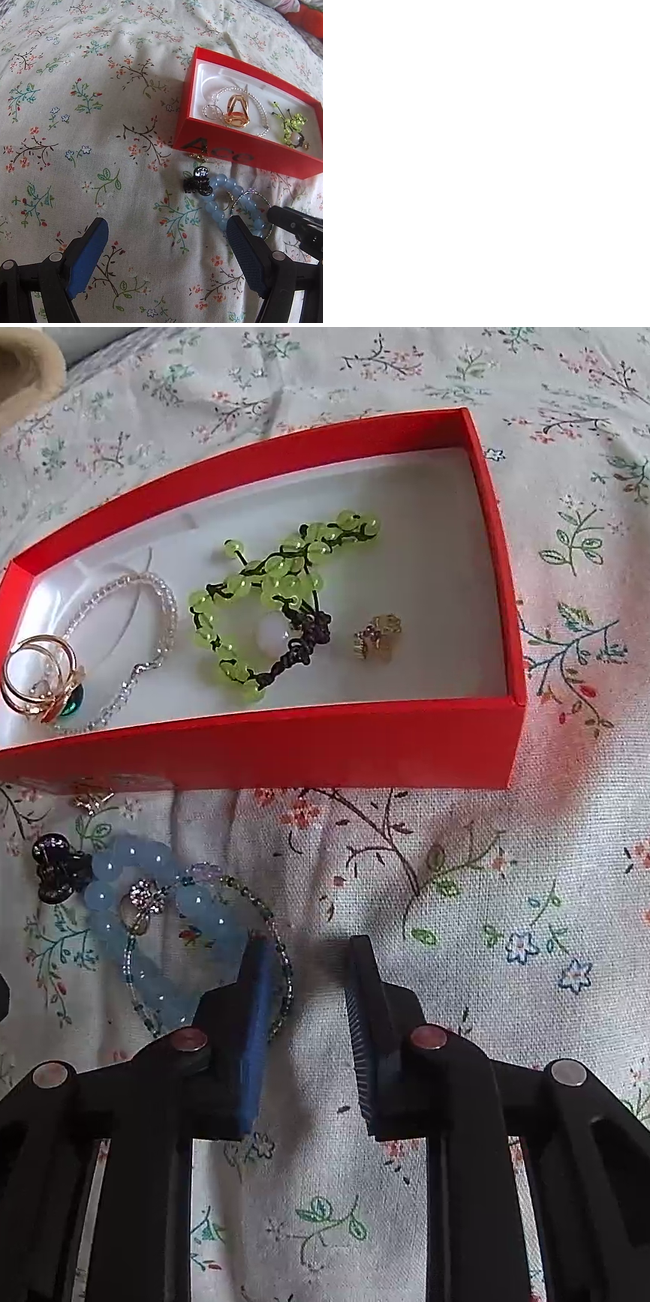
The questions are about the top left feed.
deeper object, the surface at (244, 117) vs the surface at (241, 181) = surface at (241, 181)
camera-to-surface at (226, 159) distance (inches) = 7.0
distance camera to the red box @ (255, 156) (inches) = 6.3
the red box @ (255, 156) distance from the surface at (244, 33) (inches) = 12.4
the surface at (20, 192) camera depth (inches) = 5.0
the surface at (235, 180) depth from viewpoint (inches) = 6.9
